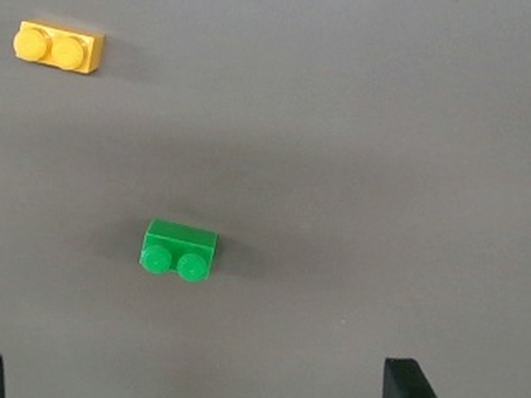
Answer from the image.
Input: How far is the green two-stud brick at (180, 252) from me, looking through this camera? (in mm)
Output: About 564 mm.
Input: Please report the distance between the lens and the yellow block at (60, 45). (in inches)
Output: About 20.7 in.
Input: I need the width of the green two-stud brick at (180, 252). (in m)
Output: About 0.043 m.
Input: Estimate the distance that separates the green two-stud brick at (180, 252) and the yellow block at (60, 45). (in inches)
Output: About 8.0 in.
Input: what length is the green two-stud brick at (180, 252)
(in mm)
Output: About 63 mm.
